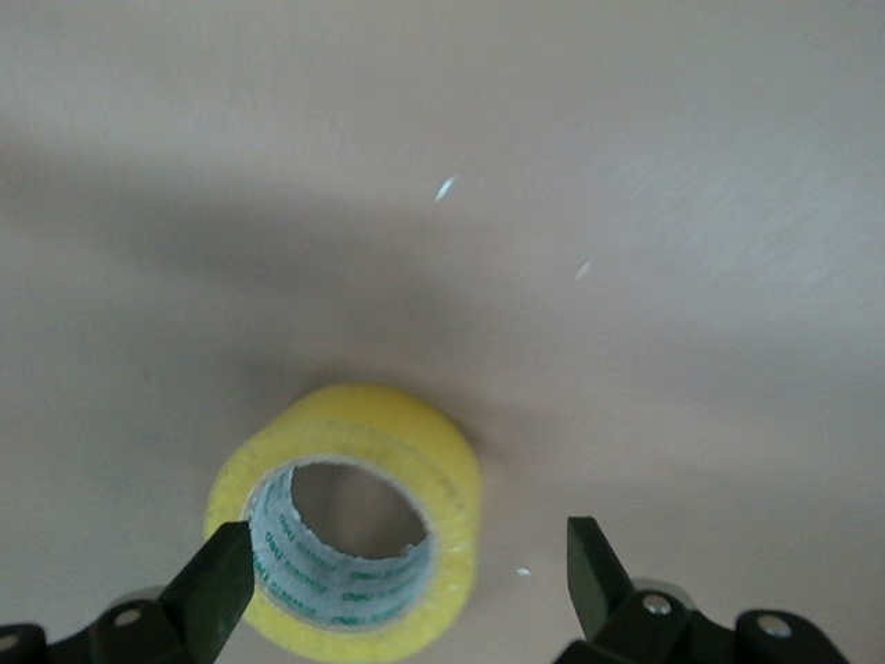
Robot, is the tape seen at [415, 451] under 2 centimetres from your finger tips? No.
